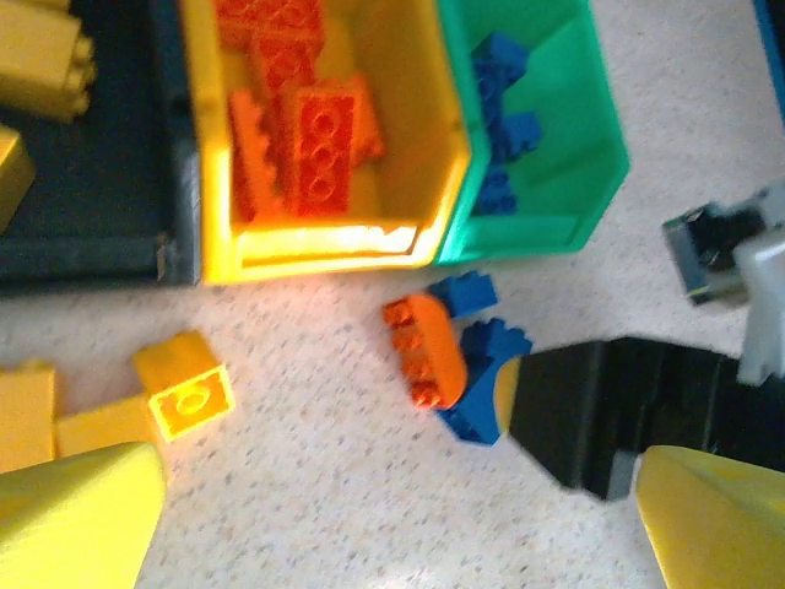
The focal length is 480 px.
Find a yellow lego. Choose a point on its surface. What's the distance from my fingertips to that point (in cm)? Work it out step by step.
Where the fingertips would meet: at (398, 469), depth ~ 9.3 cm
Yellow lego: at (184, 379), depth ~ 20.0 cm
Forward = object depth - fingertip depth = 20.0 - 9.3 = 10.7 cm
Right of the fingertips ~ -8.9 cm
Down from the fingertips ~ 0.2 cm
Total distance = sqrt(forward**2 + right**2 + down**2) = sqrt(10.7**2 + (-8.9)**2 + 0.2**2) = 13.9 cm
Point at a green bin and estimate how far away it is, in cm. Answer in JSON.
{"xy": [566, 183], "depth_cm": 31.5}
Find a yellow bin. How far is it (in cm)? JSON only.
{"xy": [388, 39], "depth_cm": 26.0}
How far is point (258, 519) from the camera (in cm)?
23.0
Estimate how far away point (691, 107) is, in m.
0.477
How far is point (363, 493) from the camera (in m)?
0.256
